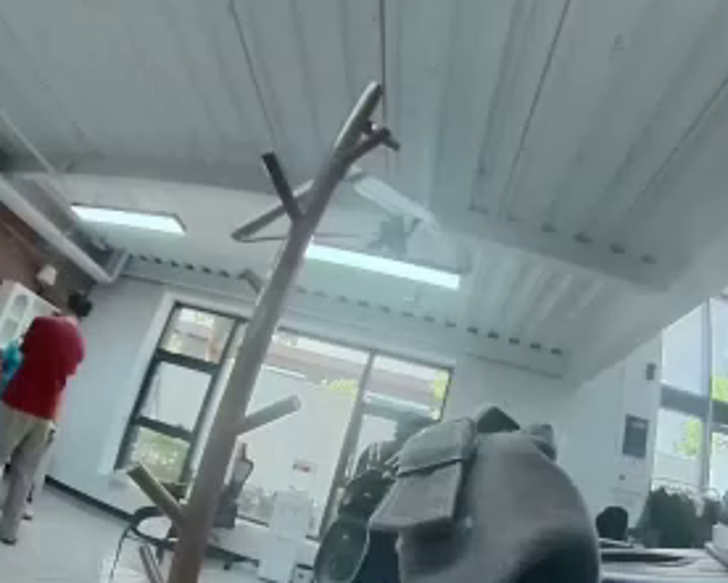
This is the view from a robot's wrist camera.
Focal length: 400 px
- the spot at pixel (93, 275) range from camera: 4.5 metres.
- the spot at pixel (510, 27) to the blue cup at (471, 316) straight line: Blue cup not found.
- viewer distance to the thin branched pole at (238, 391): 0.4 metres.
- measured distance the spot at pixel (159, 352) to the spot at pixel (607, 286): 4.7 metres.
